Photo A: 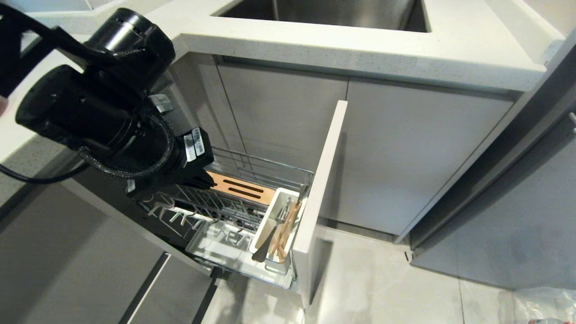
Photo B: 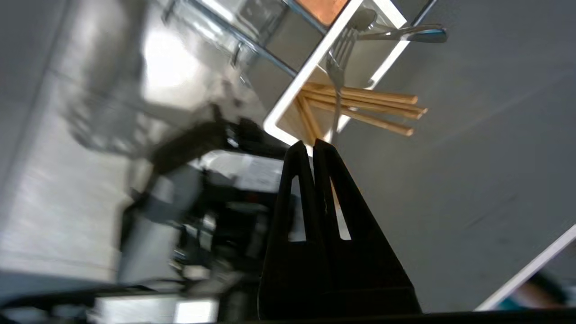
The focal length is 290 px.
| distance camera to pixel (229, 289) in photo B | 46.8 centimeters |
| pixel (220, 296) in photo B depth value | 45.5 centimeters |
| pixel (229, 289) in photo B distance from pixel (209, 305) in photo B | 3.7 centimeters |
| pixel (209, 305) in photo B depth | 44.5 centimeters |
